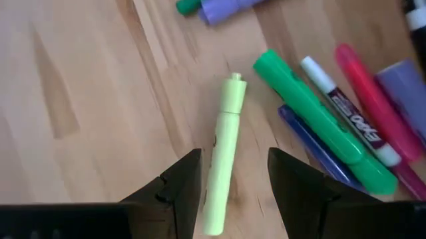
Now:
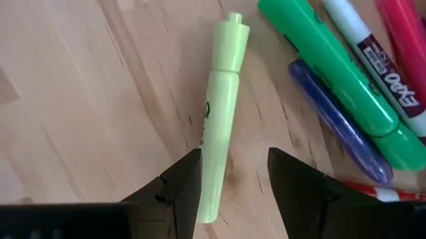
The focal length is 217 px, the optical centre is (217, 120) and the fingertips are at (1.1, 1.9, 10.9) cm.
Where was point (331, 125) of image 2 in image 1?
[315, 155]
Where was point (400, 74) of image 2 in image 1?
[363, 117]
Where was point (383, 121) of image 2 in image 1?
[353, 152]
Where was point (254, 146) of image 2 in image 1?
[254, 172]
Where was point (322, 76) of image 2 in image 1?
[303, 117]
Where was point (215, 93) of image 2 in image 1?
[222, 129]
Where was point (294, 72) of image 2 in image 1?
[282, 114]
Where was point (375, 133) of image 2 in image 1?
[349, 162]
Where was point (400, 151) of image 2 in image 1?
[371, 176]
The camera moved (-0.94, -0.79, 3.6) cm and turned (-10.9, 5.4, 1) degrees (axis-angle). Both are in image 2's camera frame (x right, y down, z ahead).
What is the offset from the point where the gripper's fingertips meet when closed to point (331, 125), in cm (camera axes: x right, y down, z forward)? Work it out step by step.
Match in image 1: (315, 155)
Lens distortion: small
With the camera's turn undone = (315, 155) rotated by (10.9, -5.4, -1) degrees = (291, 111)
Disparity in x = 291 - 331 = -40 px
Pixels from centre = 291 - 217 = 74 px
Depth = (focal length * move right - pixels from centre * move ahead) / disparity = (217 * (-0.94) - 74 * 3.6) / (-40) = (-203.98 - 266.4) / (-40) = -470.38 / (-40) = 11.8 cm
Right of the camera = (x - centre x) * depth / focal length = (331 - 217) * 11.8 / 217 = 6.2 cm
Down from the camera = (y - centre y) * depth / focal length = (125 - 120) * 11.8 / 217 = 0.3 cm
From the fingertips = (right, down, depth) - fingertips = (6.2, 0.3, 11.8) - (1.1, 1.9, 10.9) = (5.1, -1.6, 0.9) cm
Between the fingers? no
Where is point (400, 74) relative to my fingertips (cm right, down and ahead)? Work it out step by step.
Match in image 1: (363, 117)
Lens distortion: small
With the camera's turn undone = (363, 117) rotated by (10.9, -5.4, -1) degrees = (337, 74)
Disparity in x = 337 - 400 = -63 px
Pixels from centre = 337 - 217 = 120 px
Depth = (focal length * move right - pixels from centre * move ahead) / disparity = (217 * (-0.94) - 120 * 3.6) / (-63) = (-203.98 - 432) / (-63) = -635.98 / (-63) = 10.1 cm
Right of the camera = (x - centre x) * depth / focal length = (400 - 217) * 10.1 / 217 = 8.5 cm
Down from the camera = (y - centre y) * depth / focal length = (74 - 120) * 10.1 / 217 = -2.1 cm
From the fingertips = (right, down, depth) - fingertips = (8.5, -2.1, 10.1) - (1.1, 1.9, 10.9) = (7.4, -4.0, -0.8) cm
Between the fingers? no
